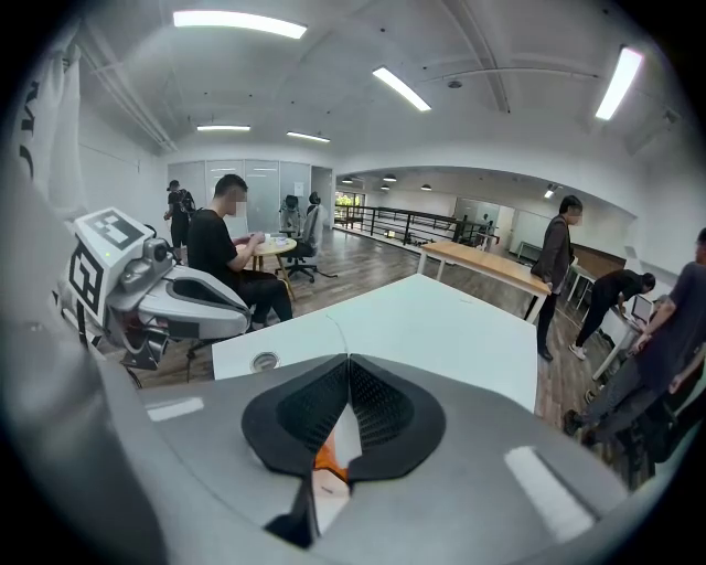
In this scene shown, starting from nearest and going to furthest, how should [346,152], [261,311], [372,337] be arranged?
[372,337]
[261,311]
[346,152]

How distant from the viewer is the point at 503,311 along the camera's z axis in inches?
21.02

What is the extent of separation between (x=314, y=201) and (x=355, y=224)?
340.6 centimetres

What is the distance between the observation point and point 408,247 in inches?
156.97

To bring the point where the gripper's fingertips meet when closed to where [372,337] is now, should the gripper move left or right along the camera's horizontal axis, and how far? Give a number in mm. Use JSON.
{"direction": "right", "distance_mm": 53}

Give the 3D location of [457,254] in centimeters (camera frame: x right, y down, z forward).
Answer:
(89.5, -19.5, 132.4)

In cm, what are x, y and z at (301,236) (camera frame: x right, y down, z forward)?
(-75.4, -55.8, 222.9)

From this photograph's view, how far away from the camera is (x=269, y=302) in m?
1.138

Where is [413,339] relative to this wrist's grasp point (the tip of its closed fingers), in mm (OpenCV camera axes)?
(167, 122, 327)

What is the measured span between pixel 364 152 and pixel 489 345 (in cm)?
502.1

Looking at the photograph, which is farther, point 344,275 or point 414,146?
point 414,146

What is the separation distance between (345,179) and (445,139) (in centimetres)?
315.9

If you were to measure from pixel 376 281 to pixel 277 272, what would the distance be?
1466mm

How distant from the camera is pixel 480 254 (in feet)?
4.643

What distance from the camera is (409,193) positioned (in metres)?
4.931

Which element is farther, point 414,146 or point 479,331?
point 414,146

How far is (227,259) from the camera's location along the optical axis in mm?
802

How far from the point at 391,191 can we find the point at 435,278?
371.2 centimetres

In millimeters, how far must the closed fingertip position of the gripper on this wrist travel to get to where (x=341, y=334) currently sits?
349

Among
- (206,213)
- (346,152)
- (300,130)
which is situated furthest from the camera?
(346,152)

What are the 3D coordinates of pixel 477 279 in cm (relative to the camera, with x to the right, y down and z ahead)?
(214.1, 5.8, 254.6)

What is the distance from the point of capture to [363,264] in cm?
289.2

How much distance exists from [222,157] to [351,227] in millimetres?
4253

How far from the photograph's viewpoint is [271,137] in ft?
11.153

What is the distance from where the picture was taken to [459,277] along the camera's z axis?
2.593 m

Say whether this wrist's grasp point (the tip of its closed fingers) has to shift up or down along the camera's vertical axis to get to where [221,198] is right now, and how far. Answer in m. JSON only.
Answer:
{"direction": "up", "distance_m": 0.521}

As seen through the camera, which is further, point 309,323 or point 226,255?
point 226,255
